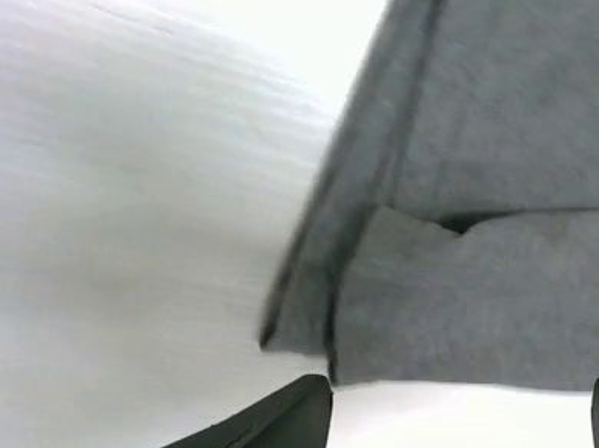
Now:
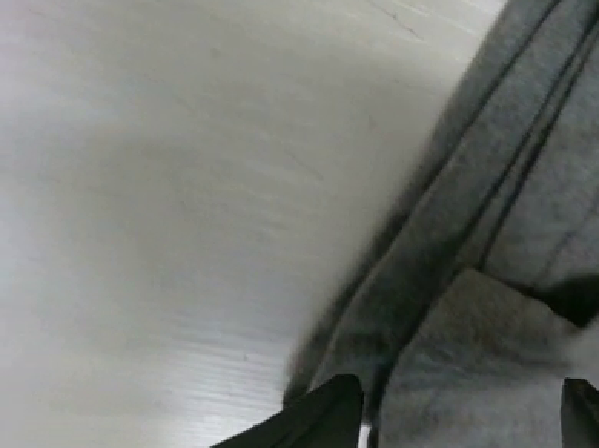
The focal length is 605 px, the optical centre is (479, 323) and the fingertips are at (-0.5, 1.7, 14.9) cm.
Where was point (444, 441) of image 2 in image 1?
[385, 359]
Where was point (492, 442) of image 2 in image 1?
[422, 364]
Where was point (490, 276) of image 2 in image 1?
[399, 211]
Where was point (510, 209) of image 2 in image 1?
[403, 154]
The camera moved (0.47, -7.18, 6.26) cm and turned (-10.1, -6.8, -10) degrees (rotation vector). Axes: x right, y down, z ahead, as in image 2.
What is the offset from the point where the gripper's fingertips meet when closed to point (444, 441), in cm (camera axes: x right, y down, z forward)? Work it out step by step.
Match in image 1: (385, 359)
Lens distortion: small
Without the rotation = (385, 359) rotated by (10.1, 6.8, 10) degrees = (461, 242)
Disparity in y = 242 - 441 = -199 px
Pixels from centre = 242 - 323 = -81 px
Depth = (focal length * move down - pixels from centre * move ahead) / disparity = (605 * (-7.18) - (-81) * 6.26) / (-199) = (-4343.9 - (-507.06)) / (-199) = -3836.84 / (-199) = 19.3 cm
Right of the camera = (x - centre x) * depth / focal length = (444 - 479) * 19.3 / 605 = -1.1 cm
Down from the camera = (y - centre y) * depth / focal length = (441 - 323) * 19.3 / 605 = 3.8 cm
From the fingertips = (right, down, depth) - fingertips = (-1.1, 3.8, 19.3) - (-0.5, 1.7, 14.9) = (-0.6, 2.1, 4.4) cm
Between the fingers? no
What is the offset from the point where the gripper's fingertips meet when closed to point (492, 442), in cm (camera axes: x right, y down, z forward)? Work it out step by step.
Match in image 1: (422, 364)
Lens distortion: small
Without the rotation = (422, 364) rotated by (10.1, 6.8, 10) degrees = (497, 253)
Disparity in y = 253 - 442 = -189 px
Pixels from centre = 253 - 323 = -70 px
Depth = (focal length * move down - pixels from centre * move ahead) / disparity = (605 * (-7.18) - (-70) * 6.26) / (-189) = (-4343.9 - (-438.2)) / (-189) = -3905.7 / (-189) = 20.7 cm
Right of the camera = (x - centre x) * depth / focal length = (492 - 479) * 20.7 / 605 = 0.4 cm
Down from the camera = (y - centre y) * depth / focal length = (442 - 323) * 20.7 / 605 = 4.1 cm
From the fingertips = (right, down, depth) - fingertips = (0.4, 4.1, 20.7) - (-0.5, 1.7, 14.9) = (0.9, 2.4, 5.8) cm
Between the fingers? no
